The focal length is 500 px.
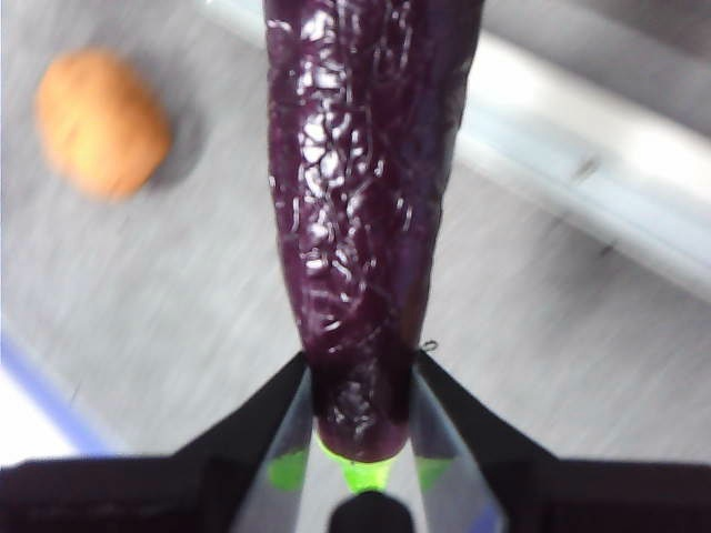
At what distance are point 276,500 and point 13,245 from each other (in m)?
0.365

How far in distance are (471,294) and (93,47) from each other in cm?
29.8

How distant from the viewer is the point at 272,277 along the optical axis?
0.943 ft

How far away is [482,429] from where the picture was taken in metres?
0.090

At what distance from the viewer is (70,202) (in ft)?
1.125

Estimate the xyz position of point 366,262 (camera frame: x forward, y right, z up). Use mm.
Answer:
(99, 0, 0)

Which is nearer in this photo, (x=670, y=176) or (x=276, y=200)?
(x=276, y=200)

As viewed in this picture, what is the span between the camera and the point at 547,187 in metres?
0.237

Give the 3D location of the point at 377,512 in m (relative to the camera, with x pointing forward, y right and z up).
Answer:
(0.074, 0.002, -0.037)

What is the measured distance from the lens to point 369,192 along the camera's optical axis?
3.68 inches

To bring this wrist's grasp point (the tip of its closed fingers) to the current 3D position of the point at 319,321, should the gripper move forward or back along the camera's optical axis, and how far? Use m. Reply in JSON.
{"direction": "back", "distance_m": 0.027}

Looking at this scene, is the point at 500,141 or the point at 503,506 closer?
the point at 503,506

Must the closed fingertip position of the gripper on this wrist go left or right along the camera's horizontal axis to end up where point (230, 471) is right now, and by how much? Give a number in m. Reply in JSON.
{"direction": "left", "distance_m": 0.017}

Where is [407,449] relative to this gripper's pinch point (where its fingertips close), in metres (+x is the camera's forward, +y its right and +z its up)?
(0.126, 0.022, -0.070)

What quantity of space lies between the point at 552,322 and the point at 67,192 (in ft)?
1.051

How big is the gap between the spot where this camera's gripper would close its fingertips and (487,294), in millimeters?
128

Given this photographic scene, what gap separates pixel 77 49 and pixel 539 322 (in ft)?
1.133

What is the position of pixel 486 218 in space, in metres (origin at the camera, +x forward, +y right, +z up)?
(0.247, 0.060, 0.023)

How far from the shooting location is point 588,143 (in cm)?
23.2

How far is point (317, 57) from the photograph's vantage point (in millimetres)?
85

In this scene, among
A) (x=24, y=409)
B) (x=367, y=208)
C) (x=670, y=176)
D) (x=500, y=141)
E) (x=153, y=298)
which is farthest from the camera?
(x=24, y=409)

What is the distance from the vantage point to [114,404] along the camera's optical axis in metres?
0.327

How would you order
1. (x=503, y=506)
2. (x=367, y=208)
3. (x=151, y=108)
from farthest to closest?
(x=151, y=108)
(x=367, y=208)
(x=503, y=506)

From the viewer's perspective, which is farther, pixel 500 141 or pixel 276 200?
pixel 500 141

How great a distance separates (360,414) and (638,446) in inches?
6.65

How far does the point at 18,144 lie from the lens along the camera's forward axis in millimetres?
362

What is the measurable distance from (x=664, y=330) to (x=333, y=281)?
0.599ft
